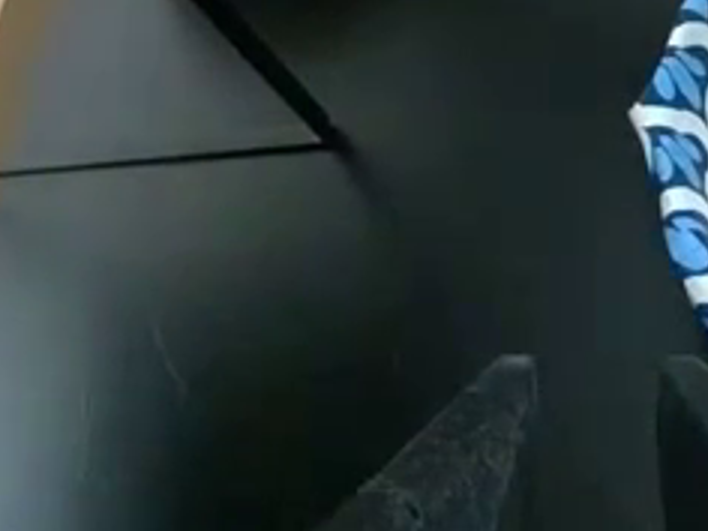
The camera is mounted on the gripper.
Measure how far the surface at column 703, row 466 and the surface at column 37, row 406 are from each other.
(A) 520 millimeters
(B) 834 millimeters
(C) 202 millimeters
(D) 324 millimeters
(D)

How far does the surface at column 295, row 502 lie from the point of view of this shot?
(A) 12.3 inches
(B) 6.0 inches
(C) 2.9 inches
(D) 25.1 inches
(A)

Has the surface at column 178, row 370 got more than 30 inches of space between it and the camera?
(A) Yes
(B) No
(B)

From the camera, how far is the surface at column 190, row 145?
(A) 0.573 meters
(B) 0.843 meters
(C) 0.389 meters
(C)

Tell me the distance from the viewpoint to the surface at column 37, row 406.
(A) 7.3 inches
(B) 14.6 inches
(B)

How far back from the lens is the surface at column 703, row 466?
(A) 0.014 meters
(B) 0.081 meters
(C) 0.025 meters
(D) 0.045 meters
(B)

